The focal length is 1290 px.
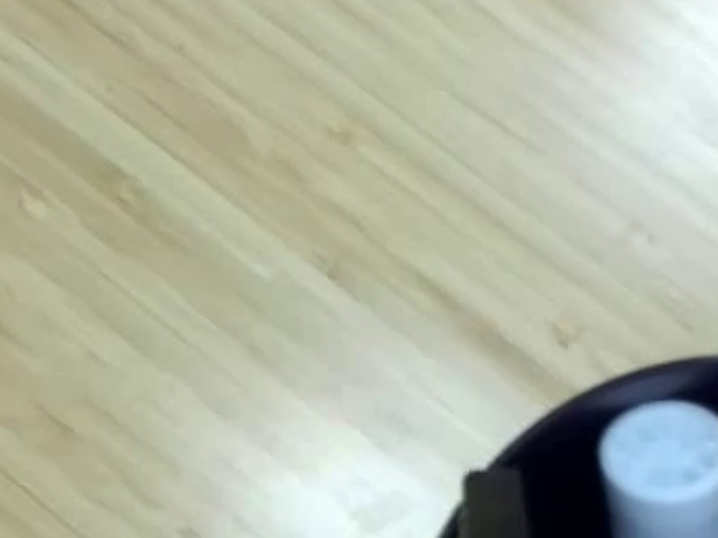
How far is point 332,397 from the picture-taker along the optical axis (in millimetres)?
291

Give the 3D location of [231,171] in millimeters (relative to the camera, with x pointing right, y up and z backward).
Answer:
(-29, 22, -310)

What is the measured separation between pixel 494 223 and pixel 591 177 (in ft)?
0.08

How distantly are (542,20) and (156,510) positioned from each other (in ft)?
0.48

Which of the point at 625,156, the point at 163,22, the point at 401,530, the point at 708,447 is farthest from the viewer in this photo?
the point at 163,22

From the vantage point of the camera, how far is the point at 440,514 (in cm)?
28.0

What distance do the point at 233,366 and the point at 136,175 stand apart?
0.05 meters

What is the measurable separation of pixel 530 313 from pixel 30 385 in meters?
0.11

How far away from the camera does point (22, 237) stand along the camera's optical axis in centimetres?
31.1

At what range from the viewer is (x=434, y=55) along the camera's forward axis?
12.33 inches

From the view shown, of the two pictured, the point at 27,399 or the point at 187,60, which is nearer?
the point at 27,399

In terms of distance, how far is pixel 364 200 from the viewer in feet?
1.00

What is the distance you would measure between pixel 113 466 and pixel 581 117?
13.4 cm

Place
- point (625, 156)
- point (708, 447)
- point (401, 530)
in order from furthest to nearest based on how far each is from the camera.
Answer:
1. point (625, 156)
2. point (401, 530)
3. point (708, 447)

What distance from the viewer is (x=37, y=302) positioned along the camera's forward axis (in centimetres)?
30.6

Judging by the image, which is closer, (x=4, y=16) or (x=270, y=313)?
(x=270, y=313)

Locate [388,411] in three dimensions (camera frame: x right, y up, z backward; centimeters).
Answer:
(0.7, -3.2, -28.9)

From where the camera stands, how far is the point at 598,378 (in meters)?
0.29

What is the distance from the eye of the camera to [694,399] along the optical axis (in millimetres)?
175

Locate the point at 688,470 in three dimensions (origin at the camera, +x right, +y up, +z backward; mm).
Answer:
(43, -26, -164)

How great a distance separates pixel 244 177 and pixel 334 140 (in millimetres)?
23

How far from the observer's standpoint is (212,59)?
1.047ft

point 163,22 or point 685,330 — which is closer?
point 685,330
